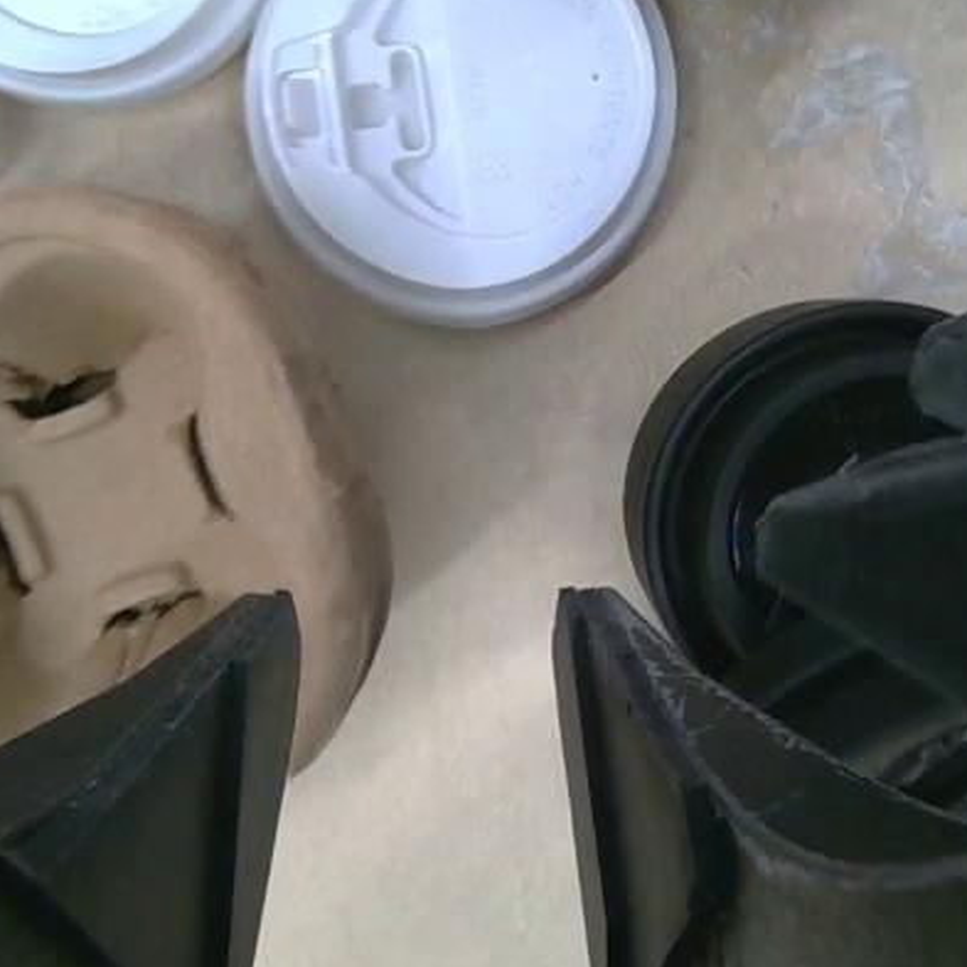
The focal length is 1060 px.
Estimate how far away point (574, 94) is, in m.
0.210
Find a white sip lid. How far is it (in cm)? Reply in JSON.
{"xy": [458, 72], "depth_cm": 21.1}
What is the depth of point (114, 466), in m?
0.207
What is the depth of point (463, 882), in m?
0.251
